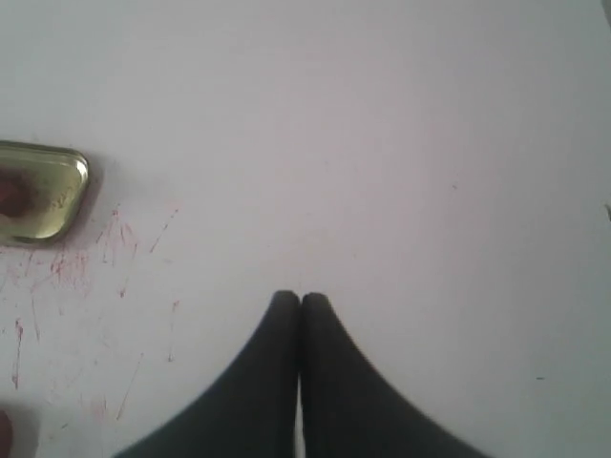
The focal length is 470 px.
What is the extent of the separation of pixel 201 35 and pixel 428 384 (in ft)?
1.152

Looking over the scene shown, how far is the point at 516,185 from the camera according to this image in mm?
366

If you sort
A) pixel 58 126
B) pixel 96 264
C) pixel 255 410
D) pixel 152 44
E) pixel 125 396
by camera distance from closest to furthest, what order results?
pixel 255 410 < pixel 125 396 < pixel 96 264 < pixel 58 126 < pixel 152 44

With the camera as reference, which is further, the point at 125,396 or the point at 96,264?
the point at 96,264

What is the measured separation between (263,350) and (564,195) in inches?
13.62

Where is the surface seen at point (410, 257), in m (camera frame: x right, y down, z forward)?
(0.077, 0.035, 0.343)

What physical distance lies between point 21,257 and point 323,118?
0.254m

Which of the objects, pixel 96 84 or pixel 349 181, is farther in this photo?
pixel 96 84

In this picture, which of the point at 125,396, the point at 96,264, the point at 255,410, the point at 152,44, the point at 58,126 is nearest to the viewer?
the point at 255,410

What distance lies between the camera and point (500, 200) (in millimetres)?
361

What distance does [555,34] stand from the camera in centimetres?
43.0

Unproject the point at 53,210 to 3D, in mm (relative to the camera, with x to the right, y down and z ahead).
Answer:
(-192, 1, 363)

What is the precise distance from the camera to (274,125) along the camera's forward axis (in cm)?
39.5

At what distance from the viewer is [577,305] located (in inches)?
12.85

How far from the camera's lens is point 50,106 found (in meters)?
0.407

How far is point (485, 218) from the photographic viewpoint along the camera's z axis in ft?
1.166

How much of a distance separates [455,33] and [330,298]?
27.3 centimetres

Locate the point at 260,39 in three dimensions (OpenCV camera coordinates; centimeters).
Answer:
(-4.1, -15.7, 43.6)

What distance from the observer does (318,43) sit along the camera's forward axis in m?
0.432

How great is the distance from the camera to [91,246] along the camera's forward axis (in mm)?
351

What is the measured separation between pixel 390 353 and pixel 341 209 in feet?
0.362

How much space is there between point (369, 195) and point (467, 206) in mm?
74

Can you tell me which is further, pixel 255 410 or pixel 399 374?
pixel 399 374
